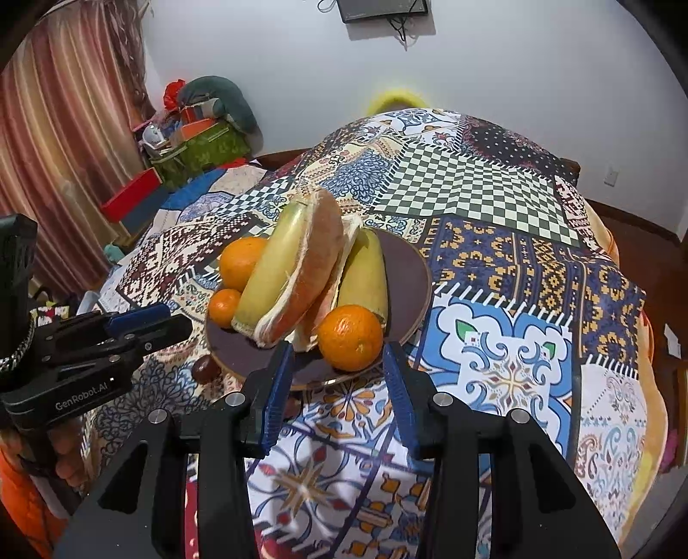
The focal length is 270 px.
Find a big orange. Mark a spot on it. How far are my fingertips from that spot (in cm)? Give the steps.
Where the fingertips would meet: pixel (338, 358), depth ≈ 12.9 cm
Big orange: pixel (349, 334), depth ≈ 13.7 cm
Ahead = object depth − fingertip depth = 13.7 − 12.9 = 0.8 cm
Right of the fingertips ≈ 0.6 cm
Down from the fingertips ≈ -1.1 cm
Straight-line distance = √(ahead² + right² + down²) = √(0.8² + 0.6² + (-1.1)²) = 1.5 cm
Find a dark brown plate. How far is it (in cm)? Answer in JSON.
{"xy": [409, 284], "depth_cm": 19.9}
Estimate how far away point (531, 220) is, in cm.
24.1
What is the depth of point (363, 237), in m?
0.22
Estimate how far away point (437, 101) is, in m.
0.99
